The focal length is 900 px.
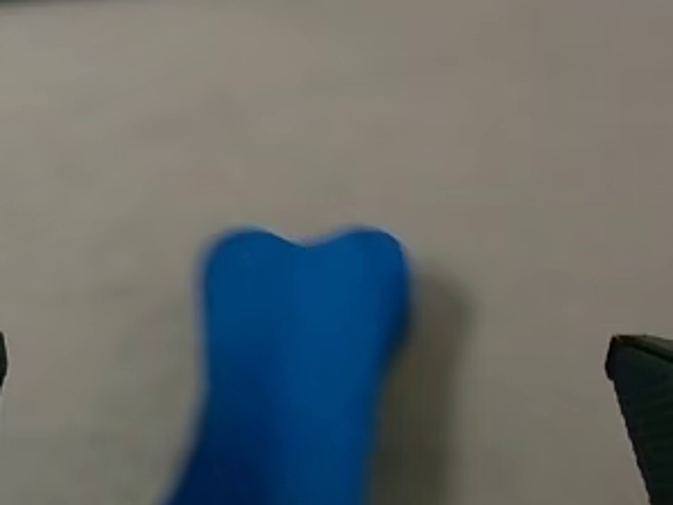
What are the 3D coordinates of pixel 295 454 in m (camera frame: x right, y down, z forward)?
(-0.007, 0.033, 0.146)

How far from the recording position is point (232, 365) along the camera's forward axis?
155 mm

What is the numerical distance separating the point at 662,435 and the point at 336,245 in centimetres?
7.9

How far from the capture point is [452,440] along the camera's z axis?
155 mm

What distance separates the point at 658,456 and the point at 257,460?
6.8 cm

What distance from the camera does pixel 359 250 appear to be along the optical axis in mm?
165

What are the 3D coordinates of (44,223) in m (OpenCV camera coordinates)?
(-0.063, -0.006, 0.187)

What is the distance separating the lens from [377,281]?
0.161m

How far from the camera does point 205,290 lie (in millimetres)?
163

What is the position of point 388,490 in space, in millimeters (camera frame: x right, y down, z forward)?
(8, 39, 149)

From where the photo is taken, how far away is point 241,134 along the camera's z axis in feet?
0.654

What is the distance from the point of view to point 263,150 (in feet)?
0.645

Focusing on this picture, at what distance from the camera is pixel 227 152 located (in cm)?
19.6

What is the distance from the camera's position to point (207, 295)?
162 mm
